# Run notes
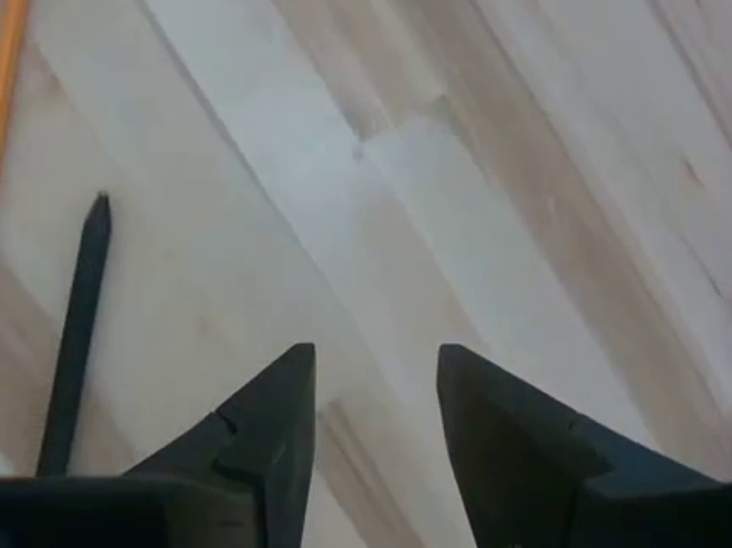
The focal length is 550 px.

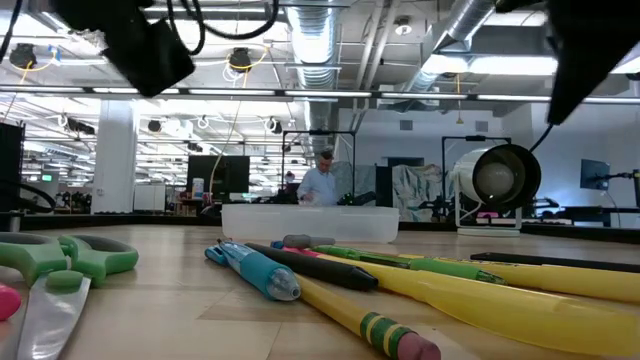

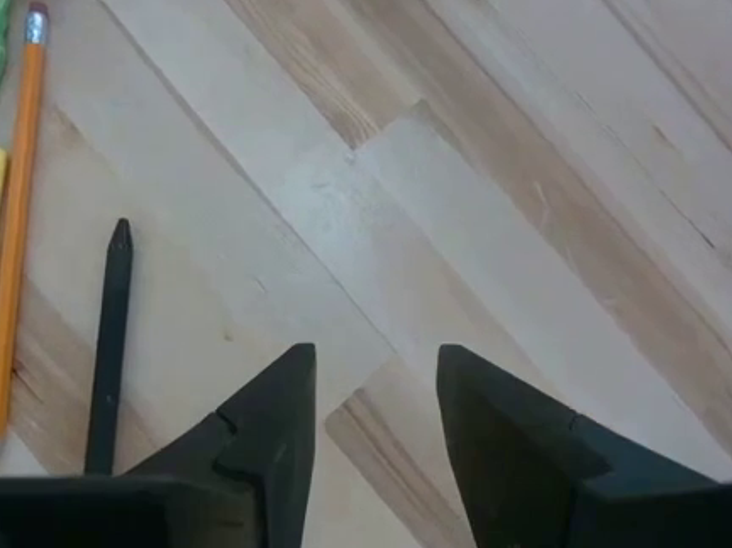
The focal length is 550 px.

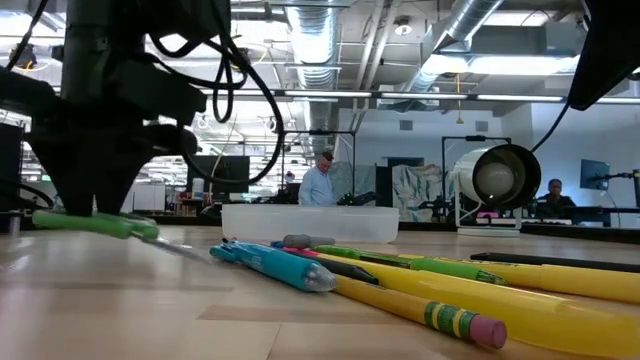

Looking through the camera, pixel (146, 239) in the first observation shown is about 20.5 cm away.
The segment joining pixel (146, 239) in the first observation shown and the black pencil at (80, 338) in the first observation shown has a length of 4.4 cm.
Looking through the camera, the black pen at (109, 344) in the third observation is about 20.8 cm away.
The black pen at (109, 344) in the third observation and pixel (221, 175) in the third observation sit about 8.3 cm from each other.
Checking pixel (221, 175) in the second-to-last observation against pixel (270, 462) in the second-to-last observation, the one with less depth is pixel (270, 462) in the second-to-last observation.
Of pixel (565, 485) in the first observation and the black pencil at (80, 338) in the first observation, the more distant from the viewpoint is the black pencil at (80, 338) in the first observation.
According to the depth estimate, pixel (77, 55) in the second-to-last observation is 22.7 cm from the camera.
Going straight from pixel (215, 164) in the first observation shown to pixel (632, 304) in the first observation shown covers 19.3 cm.
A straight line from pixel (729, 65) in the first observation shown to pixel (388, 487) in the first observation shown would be 25.5 cm long.
